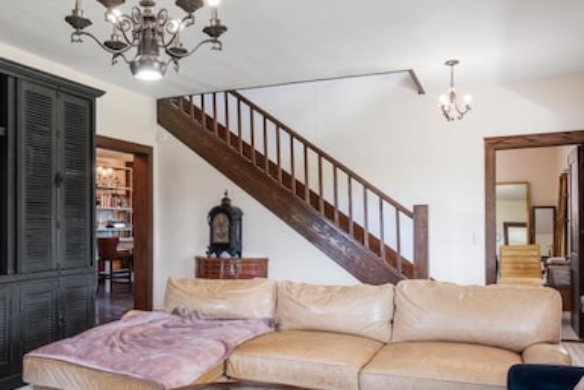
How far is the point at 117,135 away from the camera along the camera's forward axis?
222 inches

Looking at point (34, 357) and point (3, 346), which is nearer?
point (34, 357)

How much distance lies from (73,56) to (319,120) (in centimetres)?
308

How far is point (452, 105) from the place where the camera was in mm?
5719

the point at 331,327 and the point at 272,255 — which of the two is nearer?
the point at 331,327

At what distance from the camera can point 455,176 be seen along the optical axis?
6.07 m

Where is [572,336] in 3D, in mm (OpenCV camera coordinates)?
(2909, 1492, 5915)

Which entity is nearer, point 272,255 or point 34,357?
point 34,357

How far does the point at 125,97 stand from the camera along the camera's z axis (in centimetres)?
578

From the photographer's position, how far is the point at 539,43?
470 cm

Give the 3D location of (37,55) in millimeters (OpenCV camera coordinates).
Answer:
(-2262, -1241, 4545)

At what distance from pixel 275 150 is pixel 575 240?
3417 millimetres

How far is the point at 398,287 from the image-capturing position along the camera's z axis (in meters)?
3.56

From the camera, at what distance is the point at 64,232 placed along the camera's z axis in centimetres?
426

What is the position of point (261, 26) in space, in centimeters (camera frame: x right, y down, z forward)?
(-24, -126, 406)

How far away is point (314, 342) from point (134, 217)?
3.81 metres

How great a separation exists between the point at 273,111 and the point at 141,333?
4.16 meters

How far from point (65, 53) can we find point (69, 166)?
100 centimetres

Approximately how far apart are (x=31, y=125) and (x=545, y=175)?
28.2ft

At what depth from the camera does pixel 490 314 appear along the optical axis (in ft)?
10.6

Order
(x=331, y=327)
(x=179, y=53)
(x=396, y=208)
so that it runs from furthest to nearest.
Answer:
(x=396, y=208)
(x=331, y=327)
(x=179, y=53)

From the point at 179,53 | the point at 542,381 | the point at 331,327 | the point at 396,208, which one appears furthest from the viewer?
the point at 396,208

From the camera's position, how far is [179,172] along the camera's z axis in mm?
6406
